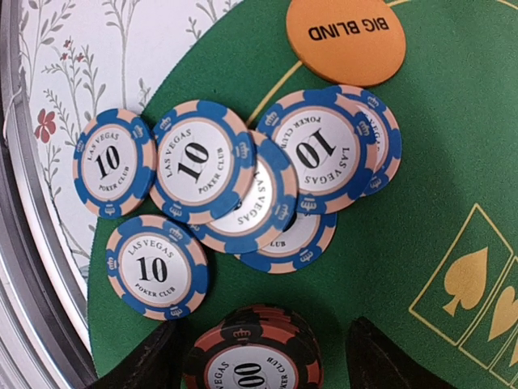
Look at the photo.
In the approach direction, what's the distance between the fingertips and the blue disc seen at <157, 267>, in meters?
0.007 meters
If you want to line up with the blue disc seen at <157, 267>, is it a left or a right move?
left
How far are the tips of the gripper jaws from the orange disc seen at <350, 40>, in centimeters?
11.4 centimeters
